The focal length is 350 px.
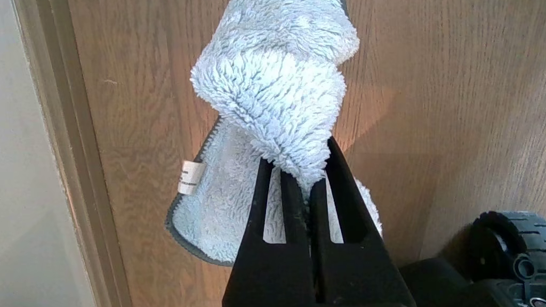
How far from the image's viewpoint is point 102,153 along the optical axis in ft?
1.603

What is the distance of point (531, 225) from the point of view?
1.506 ft

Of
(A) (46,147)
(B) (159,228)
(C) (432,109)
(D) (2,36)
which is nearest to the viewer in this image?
(D) (2,36)

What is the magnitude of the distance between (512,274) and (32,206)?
57.4cm

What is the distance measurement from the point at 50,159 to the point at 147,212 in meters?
0.165

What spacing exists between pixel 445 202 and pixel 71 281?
0.547 metres

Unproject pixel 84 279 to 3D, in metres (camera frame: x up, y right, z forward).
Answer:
(-0.182, -0.272, 0.493)

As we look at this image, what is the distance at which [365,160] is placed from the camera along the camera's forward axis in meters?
0.497

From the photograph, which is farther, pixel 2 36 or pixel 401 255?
pixel 401 255

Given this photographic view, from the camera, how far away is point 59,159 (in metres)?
0.425

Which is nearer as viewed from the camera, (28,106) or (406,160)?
(28,106)

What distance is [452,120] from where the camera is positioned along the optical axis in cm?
47.0

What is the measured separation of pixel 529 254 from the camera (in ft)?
1.396

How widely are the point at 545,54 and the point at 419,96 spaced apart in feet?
0.518

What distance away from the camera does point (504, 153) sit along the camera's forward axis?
0.487 metres

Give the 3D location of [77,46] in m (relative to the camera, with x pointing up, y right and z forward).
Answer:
(0.133, -0.243, 0.424)

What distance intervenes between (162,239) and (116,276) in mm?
101

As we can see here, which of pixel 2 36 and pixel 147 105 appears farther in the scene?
pixel 147 105

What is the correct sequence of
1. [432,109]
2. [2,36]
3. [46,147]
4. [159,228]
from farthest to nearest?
[159,228] → [432,109] → [46,147] → [2,36]

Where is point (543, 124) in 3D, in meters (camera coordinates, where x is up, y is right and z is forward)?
(0.039, 0.367, 0.469)

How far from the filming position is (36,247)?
1.301ft

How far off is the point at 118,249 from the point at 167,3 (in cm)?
39.0

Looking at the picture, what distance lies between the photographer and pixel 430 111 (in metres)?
0.466
